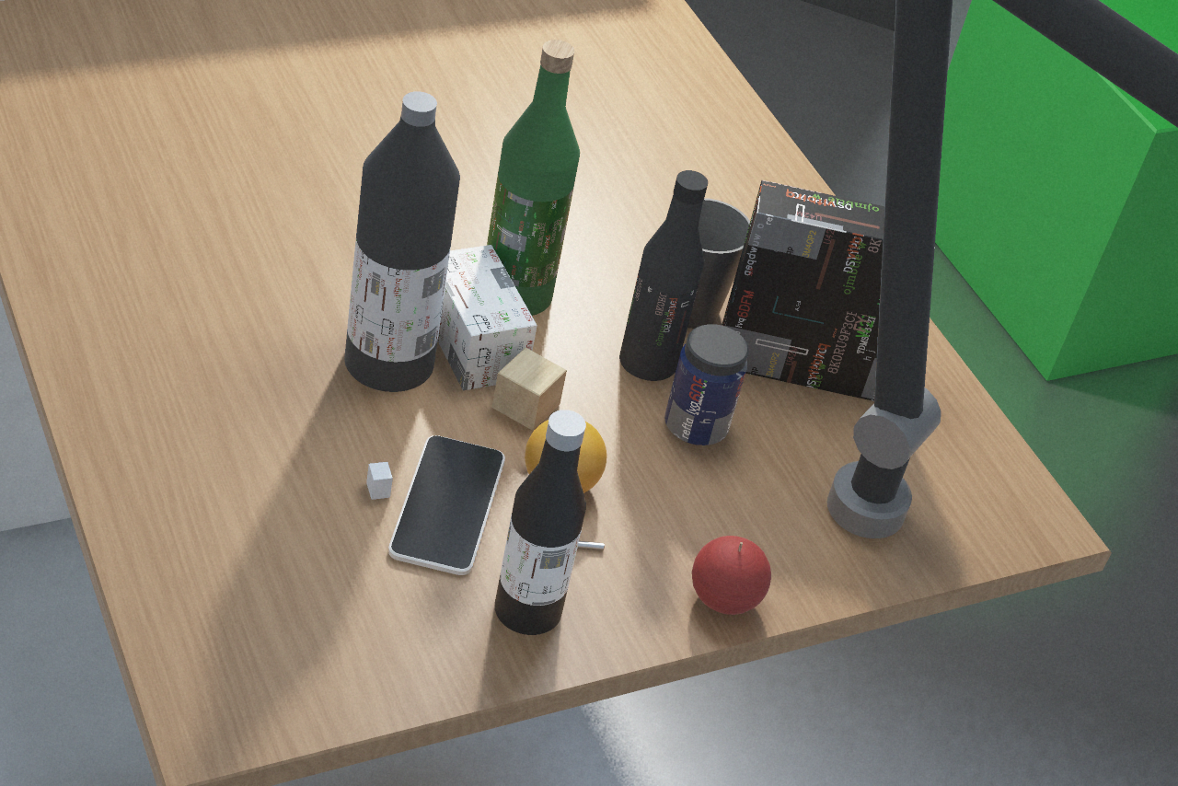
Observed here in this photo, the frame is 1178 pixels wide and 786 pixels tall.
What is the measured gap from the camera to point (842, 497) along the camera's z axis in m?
1.816

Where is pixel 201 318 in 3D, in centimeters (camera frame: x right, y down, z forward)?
(-38.1, -7.3, 190.3)

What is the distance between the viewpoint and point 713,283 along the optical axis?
77.09 inches

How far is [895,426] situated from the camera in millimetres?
1734

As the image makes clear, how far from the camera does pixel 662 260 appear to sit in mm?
1843

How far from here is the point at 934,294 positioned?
11.745ft

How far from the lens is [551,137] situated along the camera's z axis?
1.841 metres

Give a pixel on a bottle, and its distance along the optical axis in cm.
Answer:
(537, 183), 186.2 cm

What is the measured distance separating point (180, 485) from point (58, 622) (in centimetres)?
108.6

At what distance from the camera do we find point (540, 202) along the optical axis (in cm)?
187.8

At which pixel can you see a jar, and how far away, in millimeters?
[707,385], 1822 millimeters

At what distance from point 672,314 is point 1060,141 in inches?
63.97

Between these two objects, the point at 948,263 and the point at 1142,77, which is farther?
the point at 948,263

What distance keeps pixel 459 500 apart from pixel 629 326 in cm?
27.1

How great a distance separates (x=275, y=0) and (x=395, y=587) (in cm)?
92.0

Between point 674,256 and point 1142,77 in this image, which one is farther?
point 674,256

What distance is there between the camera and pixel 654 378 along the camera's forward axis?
76.33 inches

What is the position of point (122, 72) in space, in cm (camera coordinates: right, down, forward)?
(-52.3, -36.0, 217.2)

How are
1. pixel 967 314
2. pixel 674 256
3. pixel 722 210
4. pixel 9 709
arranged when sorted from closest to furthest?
pixel 674 256
pixel 722 210
pixel 9 709
pixel 967 314
